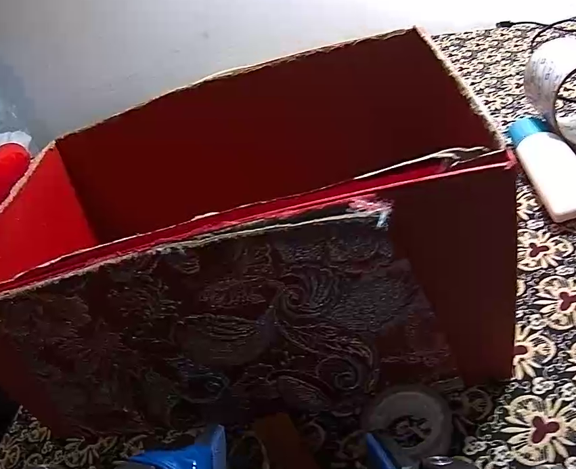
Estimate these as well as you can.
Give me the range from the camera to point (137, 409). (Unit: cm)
Depth: 25.7 cm.
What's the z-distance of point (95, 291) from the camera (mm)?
Around 206 mm.
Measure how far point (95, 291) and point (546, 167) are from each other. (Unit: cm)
Best guess: 29.4 cm.
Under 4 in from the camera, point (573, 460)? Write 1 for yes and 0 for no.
0
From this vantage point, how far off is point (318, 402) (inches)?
Close to 9.4 in.
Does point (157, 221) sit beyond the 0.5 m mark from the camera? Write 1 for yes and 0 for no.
0
